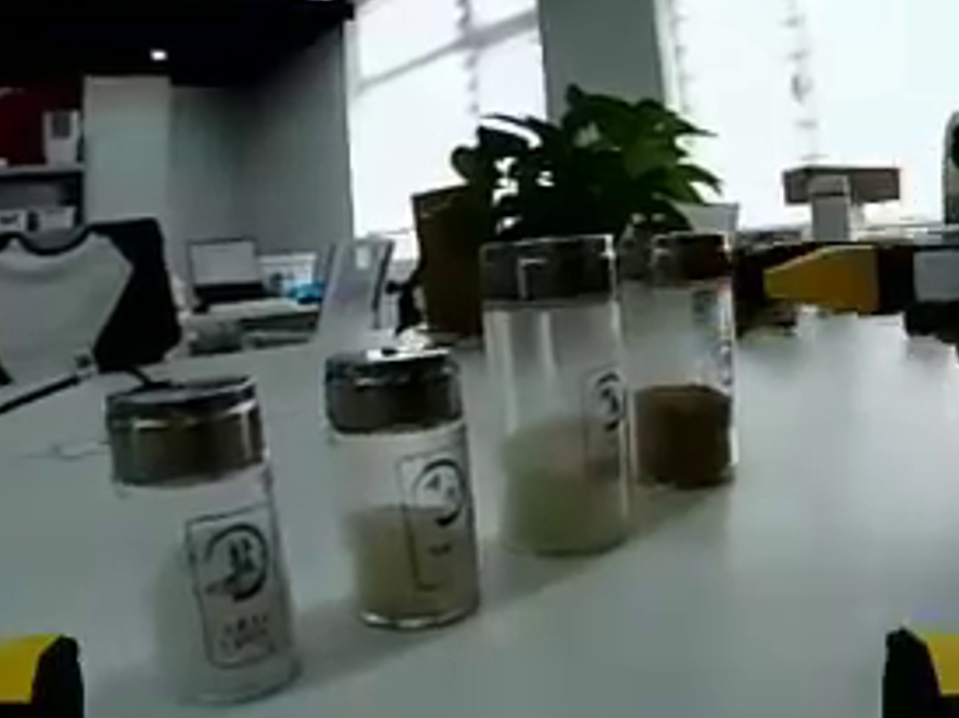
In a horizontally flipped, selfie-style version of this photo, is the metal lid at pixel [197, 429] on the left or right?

right

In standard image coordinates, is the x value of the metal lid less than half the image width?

yes

